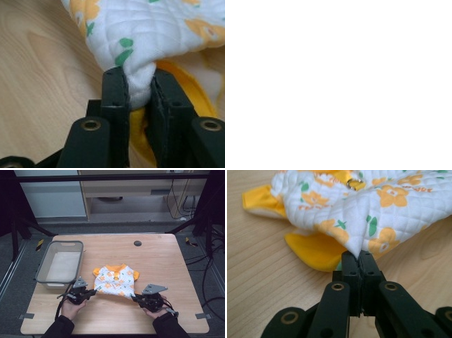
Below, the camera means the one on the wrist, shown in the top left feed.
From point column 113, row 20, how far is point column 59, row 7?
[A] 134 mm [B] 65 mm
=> A
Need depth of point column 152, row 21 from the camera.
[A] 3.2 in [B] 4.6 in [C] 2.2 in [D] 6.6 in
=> B
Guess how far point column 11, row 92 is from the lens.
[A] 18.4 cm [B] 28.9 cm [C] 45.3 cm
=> A
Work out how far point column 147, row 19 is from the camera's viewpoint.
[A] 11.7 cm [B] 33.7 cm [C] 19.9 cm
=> A
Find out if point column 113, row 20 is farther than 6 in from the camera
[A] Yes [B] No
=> B
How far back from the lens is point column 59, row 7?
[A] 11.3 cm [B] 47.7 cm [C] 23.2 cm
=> C
